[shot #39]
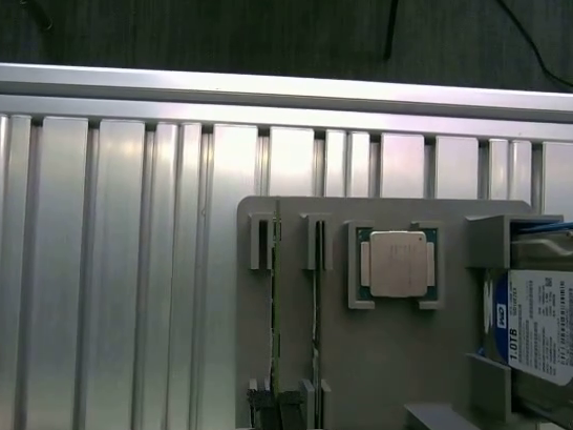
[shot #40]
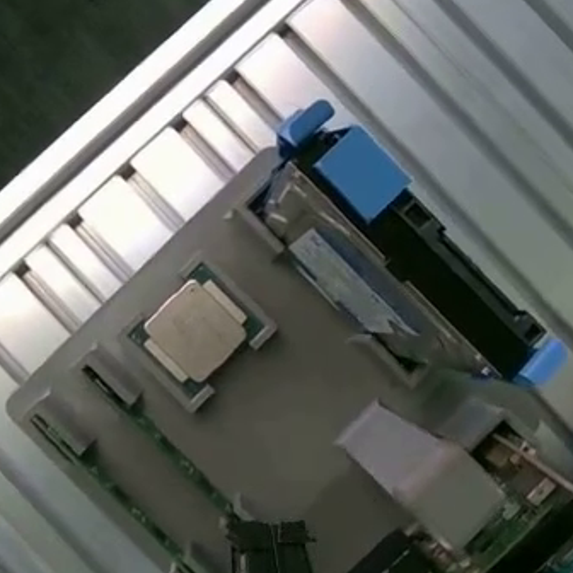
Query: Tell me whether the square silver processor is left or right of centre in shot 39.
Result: right
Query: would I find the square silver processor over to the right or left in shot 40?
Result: left
